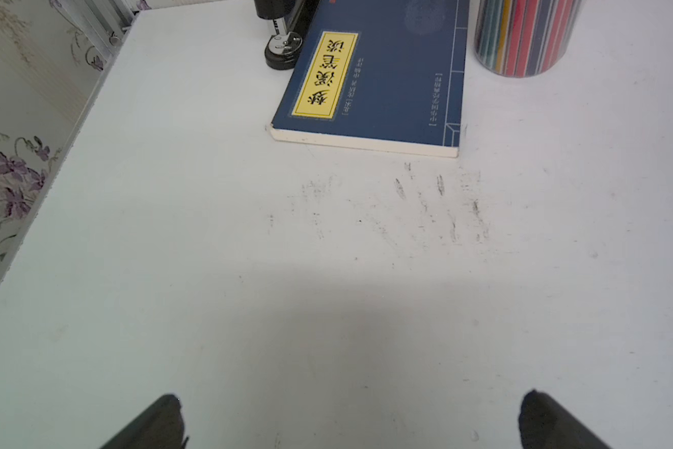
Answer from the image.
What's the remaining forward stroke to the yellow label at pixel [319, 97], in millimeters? Still 197mm.
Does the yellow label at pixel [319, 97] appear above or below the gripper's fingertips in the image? The yellow label at pixel [319, 97] appears above the gripper's fingertips in the image.
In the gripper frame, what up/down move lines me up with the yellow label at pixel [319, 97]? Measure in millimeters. Move 48mm up.
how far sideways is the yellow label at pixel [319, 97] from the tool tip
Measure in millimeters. Something like 29mm left.
